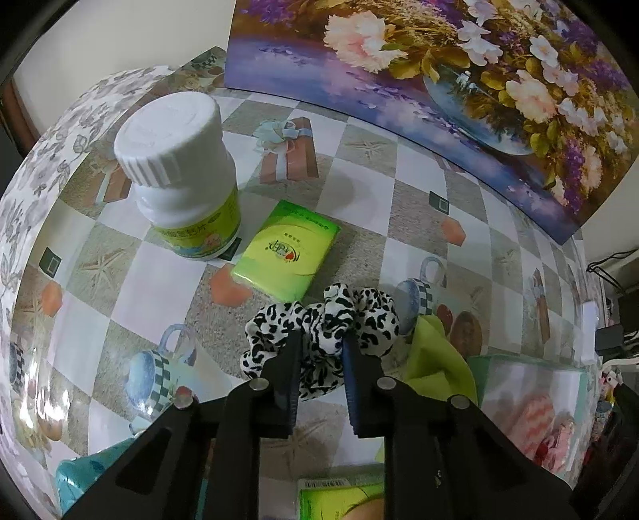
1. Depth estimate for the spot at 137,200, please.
3.8 in.
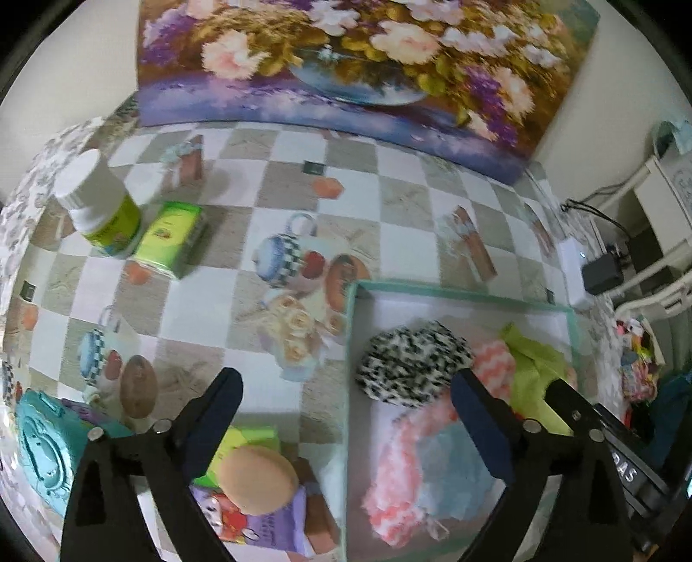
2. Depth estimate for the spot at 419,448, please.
5.7 in.
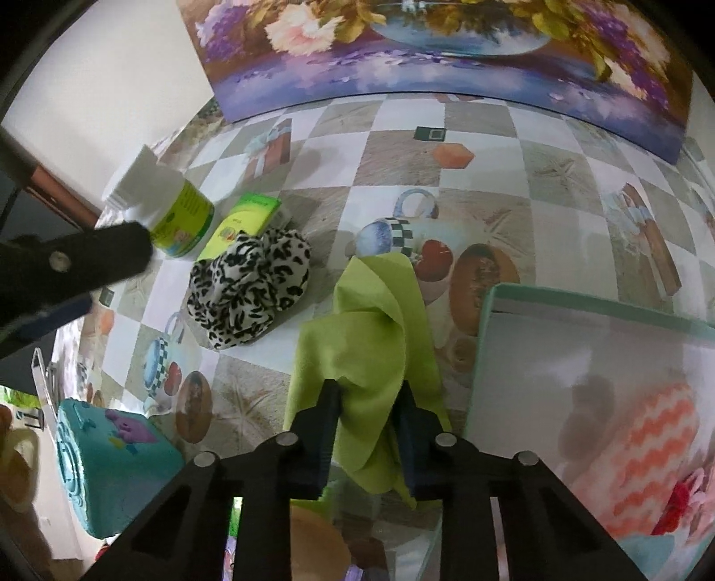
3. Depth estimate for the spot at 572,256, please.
4.9 in.
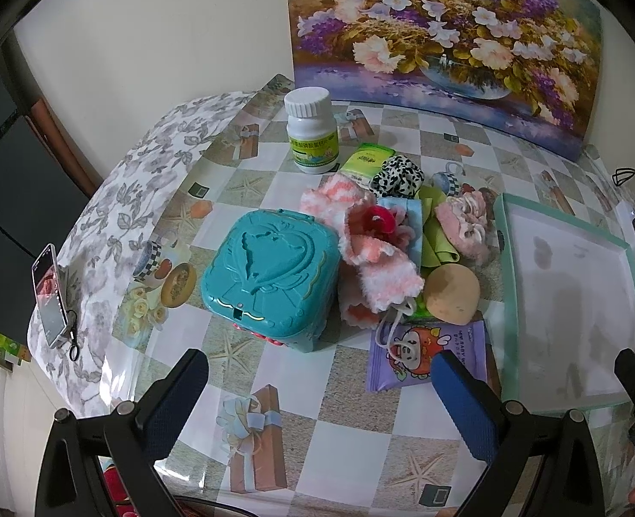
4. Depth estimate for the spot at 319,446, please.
6.7 in.
